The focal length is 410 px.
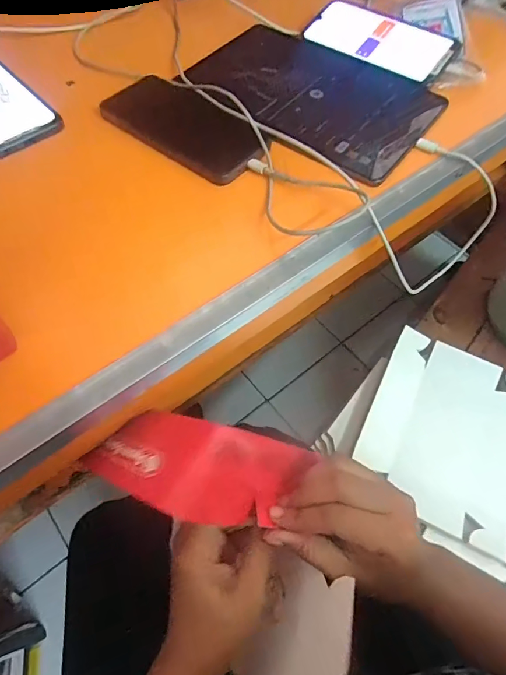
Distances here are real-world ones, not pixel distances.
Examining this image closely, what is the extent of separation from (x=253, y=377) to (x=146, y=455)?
2.908 feet

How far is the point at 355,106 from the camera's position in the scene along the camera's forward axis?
418mm

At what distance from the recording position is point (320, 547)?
27.1cm

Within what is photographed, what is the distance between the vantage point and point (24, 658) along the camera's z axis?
0.770m

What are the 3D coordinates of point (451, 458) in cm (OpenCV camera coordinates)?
(34.5, 21.1, 71.0)

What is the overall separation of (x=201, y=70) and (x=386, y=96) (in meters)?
0.198

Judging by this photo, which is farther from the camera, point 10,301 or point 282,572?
point 10,301

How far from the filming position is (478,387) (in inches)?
25.91

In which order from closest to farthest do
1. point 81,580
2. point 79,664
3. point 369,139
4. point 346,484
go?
point 346,484 → point 369,139 → point 79,664 → point 81,580

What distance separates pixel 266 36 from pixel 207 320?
0.393m

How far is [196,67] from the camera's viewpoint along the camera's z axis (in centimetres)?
44.8

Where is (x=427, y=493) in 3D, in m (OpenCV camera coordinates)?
(0.317, 0.283, 0.741)

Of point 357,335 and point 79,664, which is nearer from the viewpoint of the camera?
point 79,664

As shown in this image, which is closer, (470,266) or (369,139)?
(369,139)

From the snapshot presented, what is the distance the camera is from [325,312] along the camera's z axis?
1.223 m

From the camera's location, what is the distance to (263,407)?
1145 mm

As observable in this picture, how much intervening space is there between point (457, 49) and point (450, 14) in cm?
5.1

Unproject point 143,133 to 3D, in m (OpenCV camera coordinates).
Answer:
(-0.112, -0.208, 0.416)

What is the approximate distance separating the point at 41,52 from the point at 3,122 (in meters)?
0.153

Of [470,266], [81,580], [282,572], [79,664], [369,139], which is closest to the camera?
[282,572]

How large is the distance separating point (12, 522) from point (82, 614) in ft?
0.861

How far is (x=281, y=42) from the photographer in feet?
1.571

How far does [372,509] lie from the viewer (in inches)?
10.12
